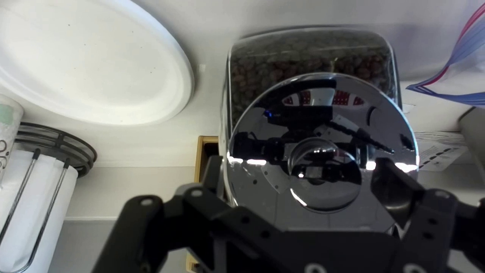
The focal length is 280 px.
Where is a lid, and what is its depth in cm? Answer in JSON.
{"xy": [307, 146], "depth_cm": 18.2}
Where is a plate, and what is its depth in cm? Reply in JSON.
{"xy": [95, 63], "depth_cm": 32.0}
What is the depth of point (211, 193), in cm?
11.5
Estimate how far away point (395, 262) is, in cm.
7.2
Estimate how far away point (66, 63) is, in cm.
32.0
